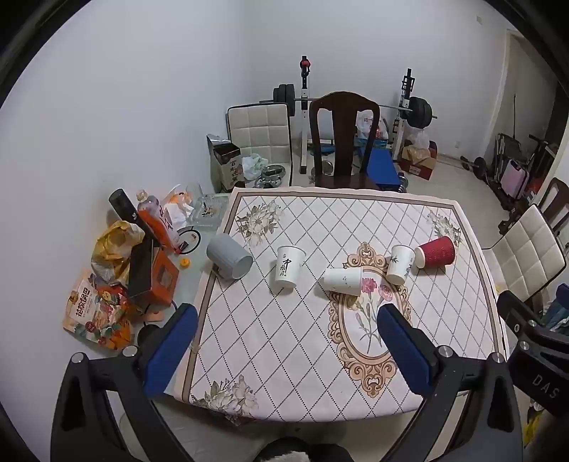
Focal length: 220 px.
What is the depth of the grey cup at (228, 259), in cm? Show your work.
Actual span ≈ 12.5 cm
Edge pixels: (208, 243), (246, 274)
Span in pixels = √((246 - 208)² + (274 - 243)²) = 49 px
Distance from the camera = focal length · actual span / span in pixels = 220 · 12.5 / 49 = 56.1 cm
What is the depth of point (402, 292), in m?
0.50
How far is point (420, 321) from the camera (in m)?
0.45
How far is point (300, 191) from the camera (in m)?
0.76
